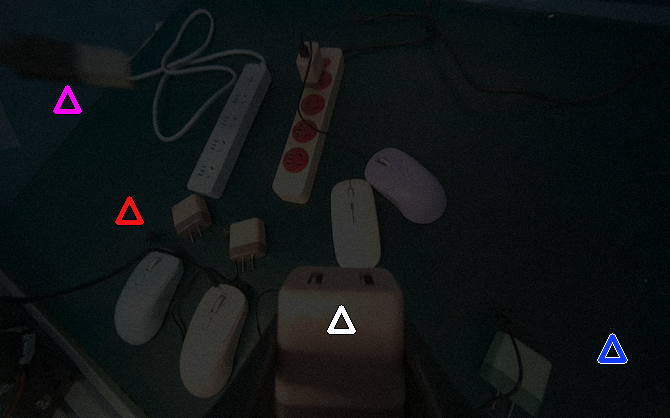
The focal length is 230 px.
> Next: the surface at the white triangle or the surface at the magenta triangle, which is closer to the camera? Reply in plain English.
Looking at the surface at the white triangle and the surface at the magenta triangle, what sits nearer the lens is the surface at the white triangle.
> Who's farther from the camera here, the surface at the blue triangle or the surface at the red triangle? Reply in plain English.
Of the surface at the blue triangle and the surface at the red triangle, the one sitting further away is the surface at the red triangle.
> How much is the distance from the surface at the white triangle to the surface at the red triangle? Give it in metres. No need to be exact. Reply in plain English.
In the real scene, the surface at the white triangle and the surface at the red triangle are separated by 0.46 meters, point to point.
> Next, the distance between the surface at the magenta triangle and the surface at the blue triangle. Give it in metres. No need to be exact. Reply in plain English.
The real-world distance between the surface at the magenta triangle and the surface at the blue triangle is approximately 0.91 meters.
